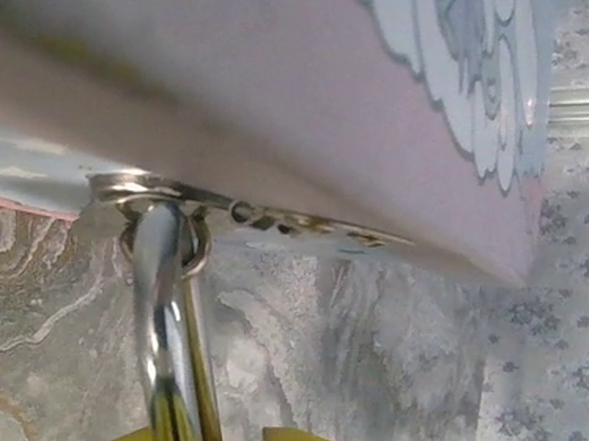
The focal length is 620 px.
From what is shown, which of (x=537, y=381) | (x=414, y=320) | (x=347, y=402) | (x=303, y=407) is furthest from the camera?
(x=537, y=381)

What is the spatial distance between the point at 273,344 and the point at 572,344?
55.3 cm

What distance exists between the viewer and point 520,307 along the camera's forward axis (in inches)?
27.31

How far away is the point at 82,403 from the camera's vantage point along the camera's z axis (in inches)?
4.71

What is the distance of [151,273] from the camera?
61 millimetres

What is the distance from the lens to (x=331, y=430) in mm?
247

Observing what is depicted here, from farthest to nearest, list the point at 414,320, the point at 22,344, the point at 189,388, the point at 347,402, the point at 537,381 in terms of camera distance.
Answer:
the point at 537,381 → the point at 414,320 → the point at 347,402 → the point at 22,344 → the point at 189,388

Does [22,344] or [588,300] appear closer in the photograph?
[22,344]

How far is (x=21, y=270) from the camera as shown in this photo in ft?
0.34

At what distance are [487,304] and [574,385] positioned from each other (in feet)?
0.47

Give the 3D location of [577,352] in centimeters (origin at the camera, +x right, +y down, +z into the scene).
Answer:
(28.2, 13.3, 65.7)

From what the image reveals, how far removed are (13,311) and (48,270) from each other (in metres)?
0.01

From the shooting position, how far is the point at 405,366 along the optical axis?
1.119 feet

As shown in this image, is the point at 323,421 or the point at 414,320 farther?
the point at 414,320

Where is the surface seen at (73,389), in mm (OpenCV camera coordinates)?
(-44, 33, 117)

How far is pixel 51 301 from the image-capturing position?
0.363ft

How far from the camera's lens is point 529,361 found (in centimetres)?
66.7

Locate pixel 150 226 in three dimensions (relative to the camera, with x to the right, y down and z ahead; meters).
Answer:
(-0.015, 0.001, 0.063)

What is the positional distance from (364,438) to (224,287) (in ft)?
0.50

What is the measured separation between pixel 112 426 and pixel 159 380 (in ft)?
0.26

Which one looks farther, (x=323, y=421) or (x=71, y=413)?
(x=323, y=421)

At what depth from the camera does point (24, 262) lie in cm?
10.4

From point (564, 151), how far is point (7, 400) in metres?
0.75
